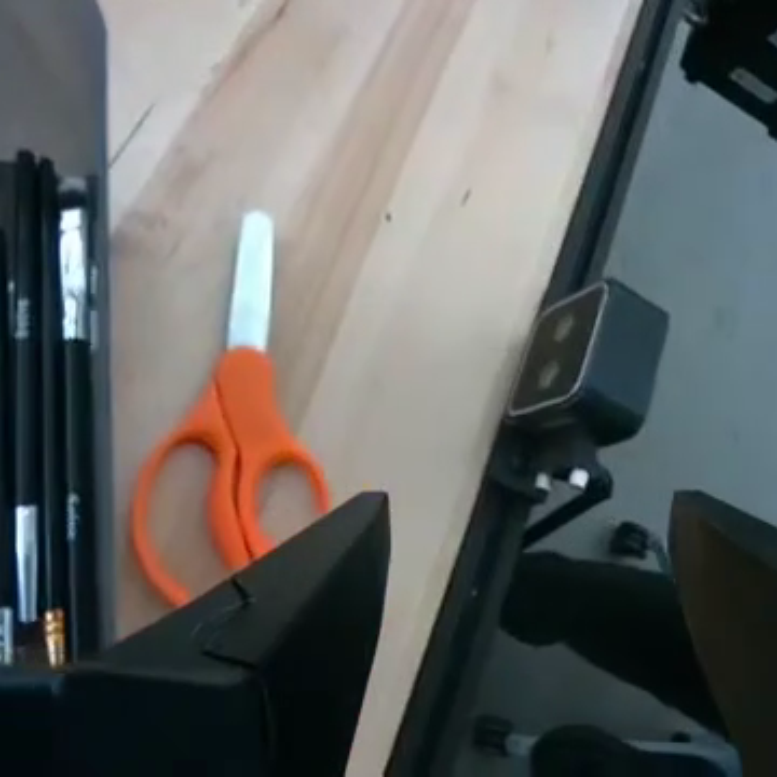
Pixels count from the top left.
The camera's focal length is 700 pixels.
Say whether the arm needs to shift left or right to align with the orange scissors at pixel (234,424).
left

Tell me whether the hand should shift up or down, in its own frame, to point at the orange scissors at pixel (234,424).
down

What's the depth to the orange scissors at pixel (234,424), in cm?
21.2 centimeters

